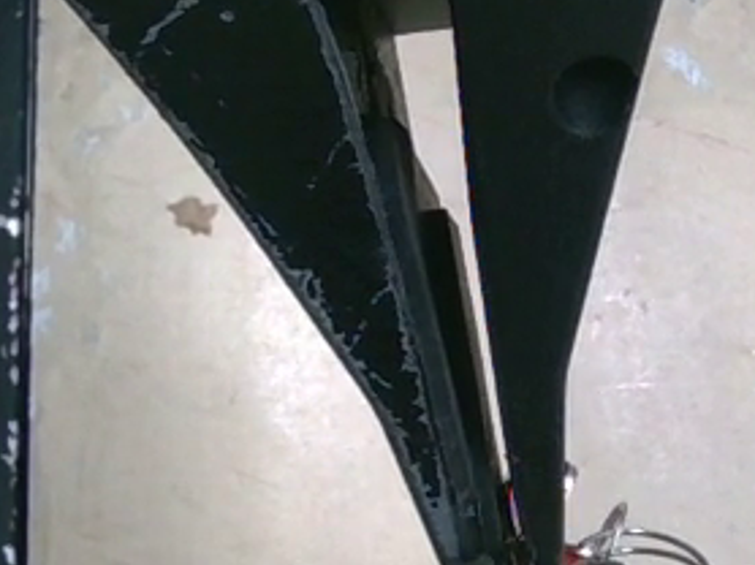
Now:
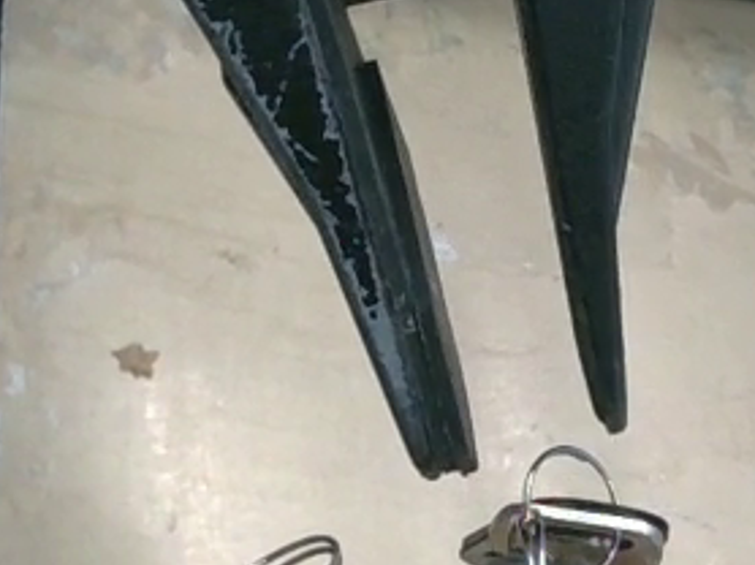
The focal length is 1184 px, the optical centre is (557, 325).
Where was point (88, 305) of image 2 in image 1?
[141, 153]
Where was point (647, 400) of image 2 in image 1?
[754, 263]
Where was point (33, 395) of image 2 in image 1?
[85, 253]
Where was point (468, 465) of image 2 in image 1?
moved
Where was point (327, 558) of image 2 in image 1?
hidden
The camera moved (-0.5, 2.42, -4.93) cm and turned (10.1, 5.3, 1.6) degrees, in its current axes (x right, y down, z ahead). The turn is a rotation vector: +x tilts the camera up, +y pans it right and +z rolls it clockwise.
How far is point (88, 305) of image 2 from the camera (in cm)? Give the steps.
Match in image 1: (141, 153)
Lens distortion: small
Without the rotation = (141, 153) rotated by (-10.1, -5.3, -1.6) degrees = (16, 374)
Shift in x = 16 - 88 = -72 px
Pixels from centre = 16 - 557 = -541 px
Depth = (focal length * move right - pixels from centre * move ahead) / shift = (1184 * (-0.5) - (-541) * (-4.93)) / (-72) = (-592 - 2667.13) / (-72) = -3259.13 / (-72) = 45.3 cm
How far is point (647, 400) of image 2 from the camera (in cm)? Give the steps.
Match in image 1: (754, 263)
Lens distortion: small
Without the rotation = (754, 263) rotated by (-10.1, -5.3, -1.6) degrees = (645, 468)
Shift in y = 468 - 400 = 68 px
Pixels from centre = 468 - 325 = 143 px
Depth = (focal length * move down - pixels from centre * move ahead) / shift = (1184 * 2.42 - 143 * (-4.93)) / 68 = (2865.28 - (-704.99)) / 68 = 3570.27 / 68 = 52.5 cm
